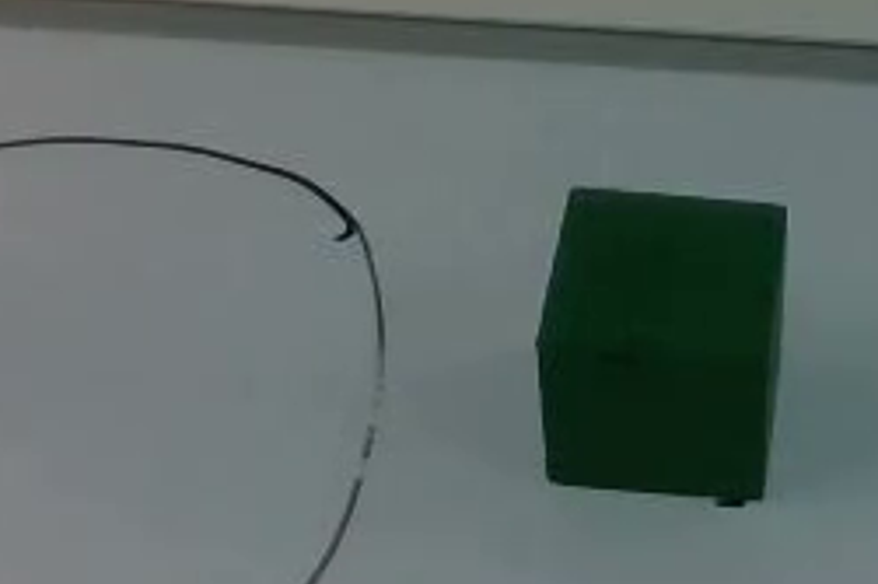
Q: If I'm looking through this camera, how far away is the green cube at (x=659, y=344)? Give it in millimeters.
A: The depth is 448 mm.
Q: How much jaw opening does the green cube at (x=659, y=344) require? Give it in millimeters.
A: Looks like 50 mm.
